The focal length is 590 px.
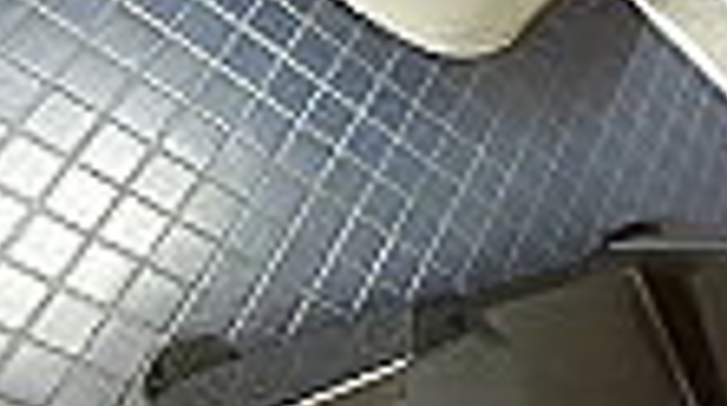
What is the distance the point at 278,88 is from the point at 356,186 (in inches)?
5.39

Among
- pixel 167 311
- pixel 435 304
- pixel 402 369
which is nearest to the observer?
pixel 402 369

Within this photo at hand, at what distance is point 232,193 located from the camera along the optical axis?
2.067 feet

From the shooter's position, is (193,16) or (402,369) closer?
(402,369)

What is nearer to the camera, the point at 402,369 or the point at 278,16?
the point at 402,369

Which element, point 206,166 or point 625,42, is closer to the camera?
point 206,166

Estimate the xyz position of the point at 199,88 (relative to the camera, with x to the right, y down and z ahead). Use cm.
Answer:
(-16.8, -11.9, 64.1)

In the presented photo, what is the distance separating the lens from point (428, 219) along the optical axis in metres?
0.69

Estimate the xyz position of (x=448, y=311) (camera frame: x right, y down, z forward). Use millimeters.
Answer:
(68, 86, 462)

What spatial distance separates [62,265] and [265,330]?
7.66 inches

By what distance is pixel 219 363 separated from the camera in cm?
48.8

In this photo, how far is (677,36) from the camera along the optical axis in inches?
33.95

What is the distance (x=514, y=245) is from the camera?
720mm

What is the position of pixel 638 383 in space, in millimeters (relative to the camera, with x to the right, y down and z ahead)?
(233, 153, 472)

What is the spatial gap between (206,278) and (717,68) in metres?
0.81

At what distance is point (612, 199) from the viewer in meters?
0.78

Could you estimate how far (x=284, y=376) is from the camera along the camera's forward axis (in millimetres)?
393

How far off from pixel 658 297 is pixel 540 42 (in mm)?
417

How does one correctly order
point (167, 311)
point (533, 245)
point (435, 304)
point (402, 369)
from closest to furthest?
1. point (402, 369)
2. point (435, 304)
3. point (167, 311)
4. point (533, 245)

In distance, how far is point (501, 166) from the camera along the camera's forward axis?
0.73m

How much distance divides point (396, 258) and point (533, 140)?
0.818 ft

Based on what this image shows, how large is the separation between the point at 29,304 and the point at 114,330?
0.07 metres

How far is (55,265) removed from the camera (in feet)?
1.86
